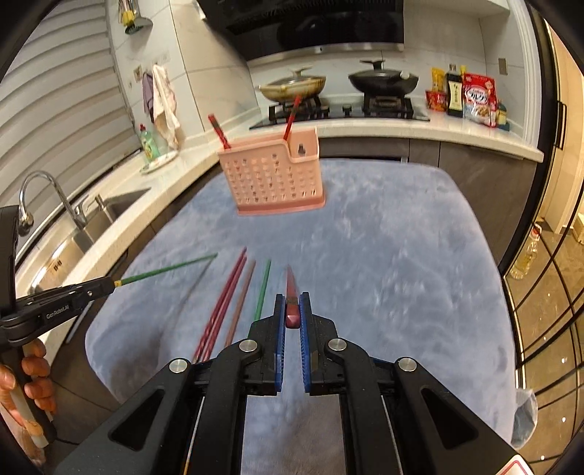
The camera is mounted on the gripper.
whether the spot at pixel 359,344 is farther from the viewer than the spot at pixel 327,404
yes
whether the spot at pixel 250,426 is farther from the viewer than the spot at pixel 417,232
no
whether the spot at pixel 280,244 is farther from the viewer than the spot at pixel 196,100
no
How far do you reckon the spot at pixel 280,244 is from the spot at pixel 327,404?
259 mm
how far away is the spot at pixel 465,334 from the camera in this shot
200 mm
